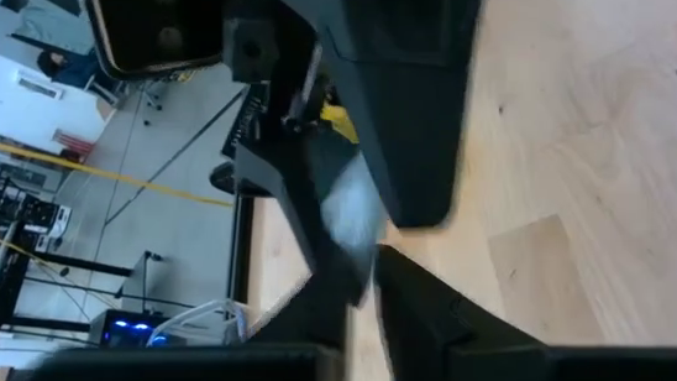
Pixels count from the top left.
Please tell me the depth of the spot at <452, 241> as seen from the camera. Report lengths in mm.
Approximately 298 mm
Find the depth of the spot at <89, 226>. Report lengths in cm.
Approximately 520.0 cm
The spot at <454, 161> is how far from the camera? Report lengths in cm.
Approximately 8.2 cm
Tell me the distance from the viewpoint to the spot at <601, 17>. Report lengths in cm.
Approximately 27.1 cm
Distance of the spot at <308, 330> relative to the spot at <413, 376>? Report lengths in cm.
Approximately 2.5 cm
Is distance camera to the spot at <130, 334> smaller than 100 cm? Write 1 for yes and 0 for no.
0
